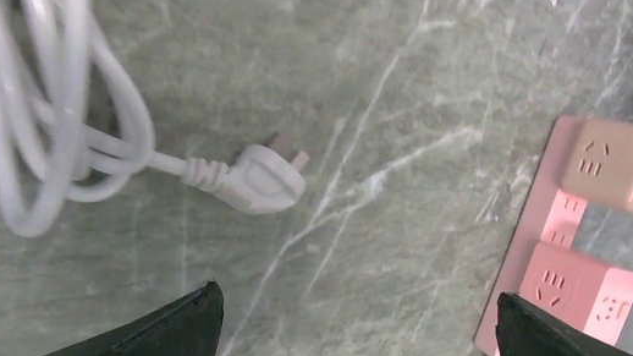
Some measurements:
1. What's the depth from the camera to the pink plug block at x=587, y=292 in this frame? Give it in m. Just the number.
0.327
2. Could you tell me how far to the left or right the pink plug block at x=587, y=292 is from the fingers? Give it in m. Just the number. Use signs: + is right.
0.149
